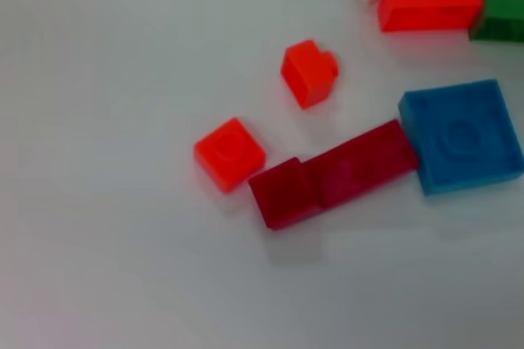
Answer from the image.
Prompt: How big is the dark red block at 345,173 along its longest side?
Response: About 3 cm.

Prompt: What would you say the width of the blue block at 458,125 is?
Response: That'd be about 3 cm.

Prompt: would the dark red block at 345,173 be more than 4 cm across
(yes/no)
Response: No.

